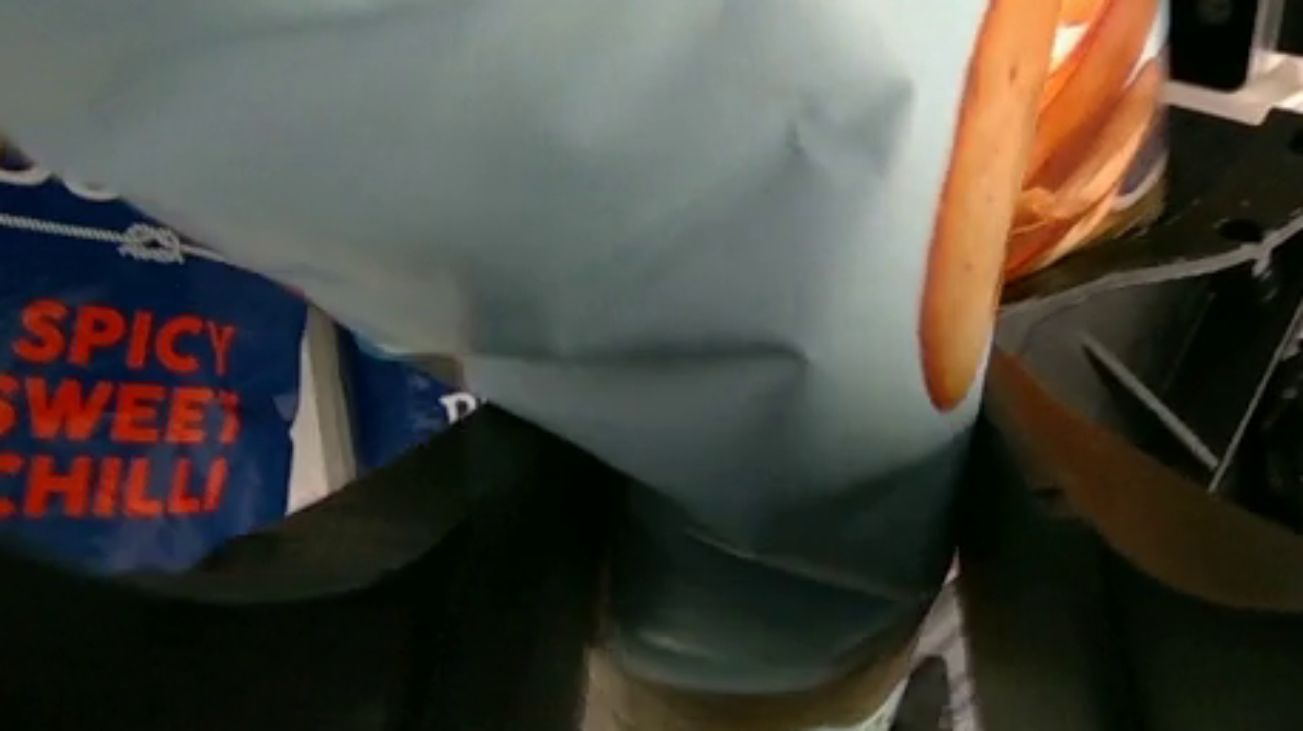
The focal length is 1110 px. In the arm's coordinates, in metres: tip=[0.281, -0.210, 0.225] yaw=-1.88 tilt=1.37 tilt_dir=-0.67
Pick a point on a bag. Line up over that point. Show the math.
Bag: at (89, 393)
Spot straight below the gripper: (45, 409)
Offset right in the image ≈ 0.008 m
Offset up in the image ≈ 0.005 m
Image right, in the arm's axes = (cos(yaw), sin(yaw)) = (cos(-1.88), sin(-1.88)) = (-0.304, -0.953)
Image up, in the arm's axes = (-sin(yaw), cos(yaw)) = (0.953, -0.304)
Move = offset right × image right + offset up × image up = 0.008 × (-0.304, -0.953) + 0.005 × (0.953, -0.304) = (0.002, -0.009) m
Goal = tip + move = (0.281, -0.210) + (0.002, -0.009) = (0.283, -0.219) m
Length of the move = √(0.002² + (-0.009)²) = 0.009 m
Already lined up (within 0.02 m)? 0.009 < 0.02, so yes
